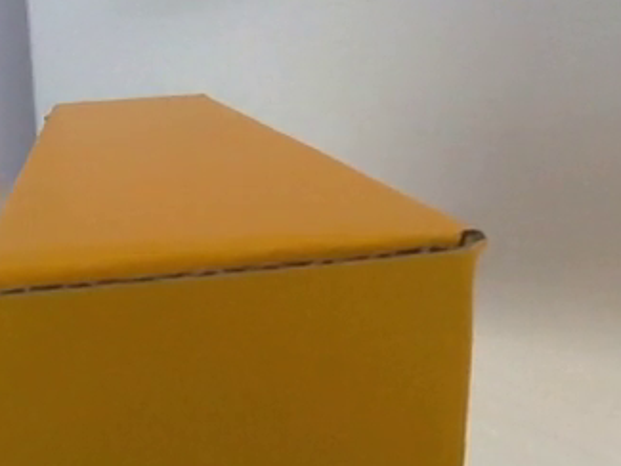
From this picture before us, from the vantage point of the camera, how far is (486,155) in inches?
9.09

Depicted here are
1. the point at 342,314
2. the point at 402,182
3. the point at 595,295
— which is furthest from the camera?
the point at 402,182

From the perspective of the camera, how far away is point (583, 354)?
0.21m

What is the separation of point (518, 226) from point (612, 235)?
3.0cm

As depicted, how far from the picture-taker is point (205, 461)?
60 mm

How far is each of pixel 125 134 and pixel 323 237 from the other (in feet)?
0.20

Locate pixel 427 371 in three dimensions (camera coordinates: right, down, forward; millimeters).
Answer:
(9, 11, 62)

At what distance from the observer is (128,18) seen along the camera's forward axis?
0.45 metres

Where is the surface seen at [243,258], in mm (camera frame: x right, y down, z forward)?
(-5, 2, 57)

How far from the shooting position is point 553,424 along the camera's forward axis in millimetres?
218

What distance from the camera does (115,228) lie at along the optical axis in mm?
61

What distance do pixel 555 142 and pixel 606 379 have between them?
0.06 m

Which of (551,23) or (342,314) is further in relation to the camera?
(551,23)

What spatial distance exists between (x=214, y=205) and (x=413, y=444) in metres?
0.03

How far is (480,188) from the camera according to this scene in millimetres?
233

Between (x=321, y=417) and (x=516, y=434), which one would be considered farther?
(x=516, y=434)

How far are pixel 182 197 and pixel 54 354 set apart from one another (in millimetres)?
22

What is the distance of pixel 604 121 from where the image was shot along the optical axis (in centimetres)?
19.7

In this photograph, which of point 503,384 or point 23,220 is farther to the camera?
point 503,384

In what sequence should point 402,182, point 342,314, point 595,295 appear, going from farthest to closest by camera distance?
1. point 402,182
2. point 595,295
3. point 342,314

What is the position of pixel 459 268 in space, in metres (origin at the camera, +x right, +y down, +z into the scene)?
(0.012, 0.003, 0.060)

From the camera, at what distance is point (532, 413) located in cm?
22.4

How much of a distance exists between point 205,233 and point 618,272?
6.42 inches
